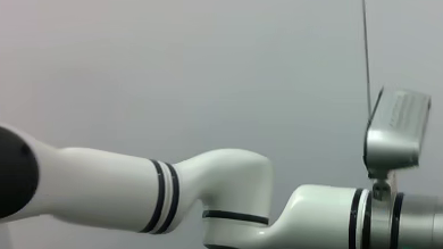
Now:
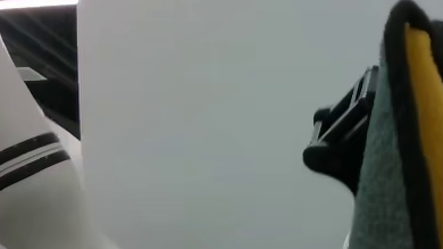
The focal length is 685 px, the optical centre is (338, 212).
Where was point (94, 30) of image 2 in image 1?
out of view
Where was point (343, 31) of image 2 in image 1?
out of view
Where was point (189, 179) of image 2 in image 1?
[92, 15]
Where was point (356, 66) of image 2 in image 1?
out of view
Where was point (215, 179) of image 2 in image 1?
[119, 15]
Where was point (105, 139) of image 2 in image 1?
out of view
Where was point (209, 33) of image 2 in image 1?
out of view
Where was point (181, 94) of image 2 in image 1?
out of view
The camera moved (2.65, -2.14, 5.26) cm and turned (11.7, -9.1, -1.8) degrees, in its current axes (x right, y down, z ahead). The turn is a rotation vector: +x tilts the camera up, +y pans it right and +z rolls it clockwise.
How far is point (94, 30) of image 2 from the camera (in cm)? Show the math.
In image 1: out of view, so can't triangulate
Depth by eye: about 75.1 cm
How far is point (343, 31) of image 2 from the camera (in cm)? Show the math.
In image 1: out of view, so can't triangulate
Depth by eye: about 74.5 cm
